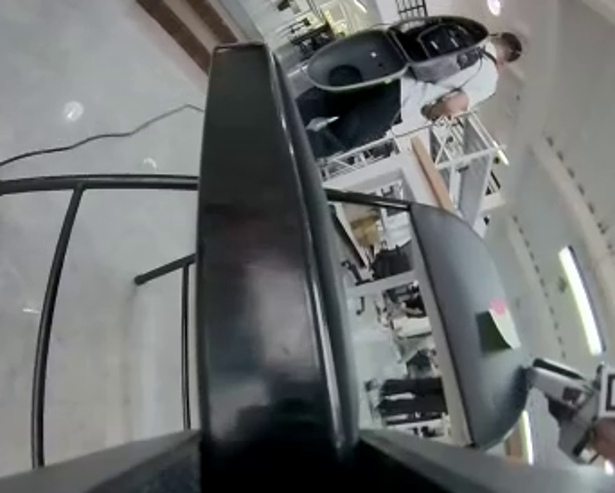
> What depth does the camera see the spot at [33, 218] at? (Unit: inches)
about 15.6 inches
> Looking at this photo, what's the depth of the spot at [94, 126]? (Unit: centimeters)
about 61.5 centimeters
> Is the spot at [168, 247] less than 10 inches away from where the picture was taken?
no
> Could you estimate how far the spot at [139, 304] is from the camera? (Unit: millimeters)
about 575 millimeters
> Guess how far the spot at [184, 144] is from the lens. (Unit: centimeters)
about 100.9 centimeters
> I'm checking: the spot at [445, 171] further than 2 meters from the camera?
yes
